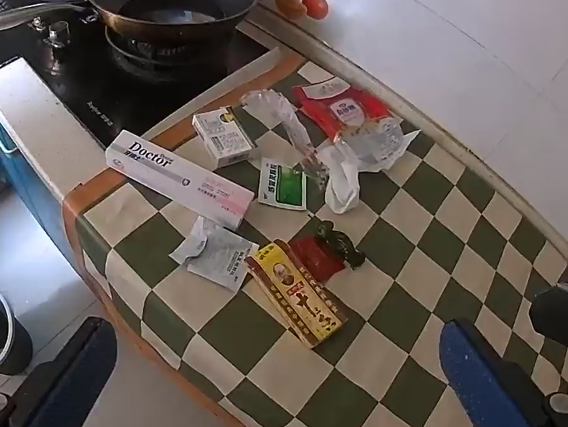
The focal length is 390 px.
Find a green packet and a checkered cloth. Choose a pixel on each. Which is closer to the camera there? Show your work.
Green packet: at (281, 187), depth ≈ 56.3 cm
Checkered cloth: at (367, 412), depth ≈ 41.5 cm
Depths: 41.5 < 56.3
Closer to the camera: checkered cloth
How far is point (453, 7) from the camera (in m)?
0.531
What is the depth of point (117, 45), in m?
0.585
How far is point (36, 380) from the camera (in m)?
0.080
